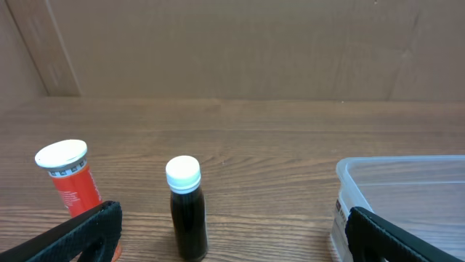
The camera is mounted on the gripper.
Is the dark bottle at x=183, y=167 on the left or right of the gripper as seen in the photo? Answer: left
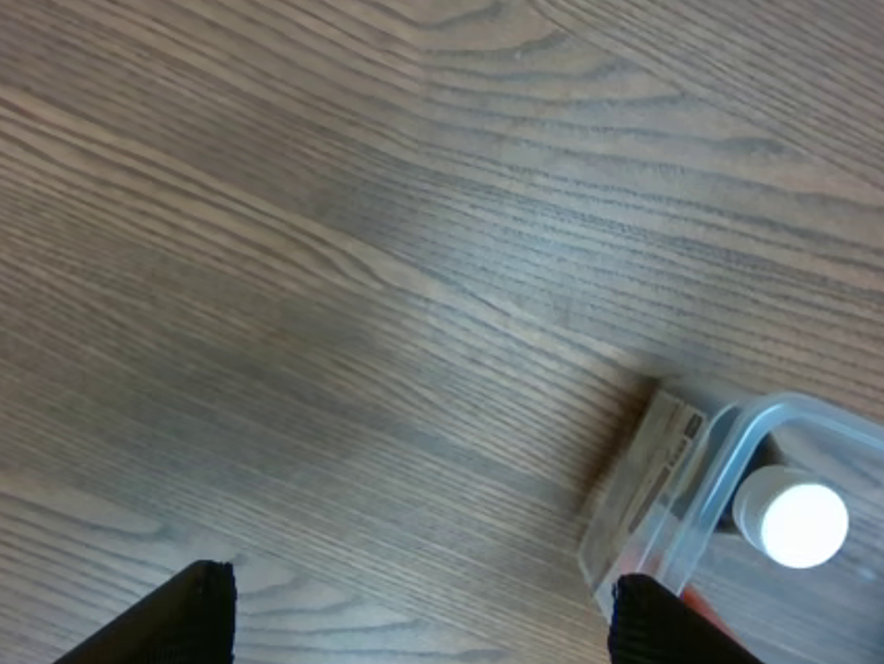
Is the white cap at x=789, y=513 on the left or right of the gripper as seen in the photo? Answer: right
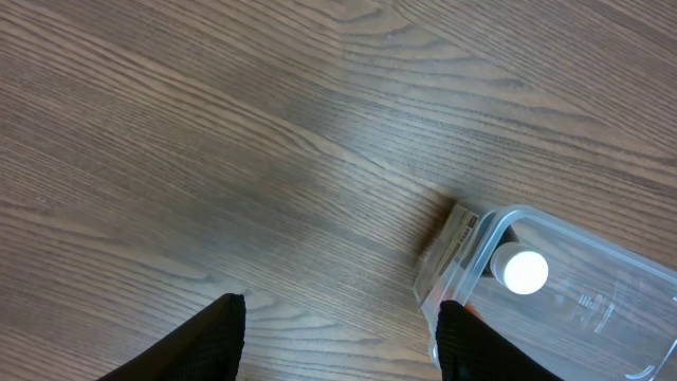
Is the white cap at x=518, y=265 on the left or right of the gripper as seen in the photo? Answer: right
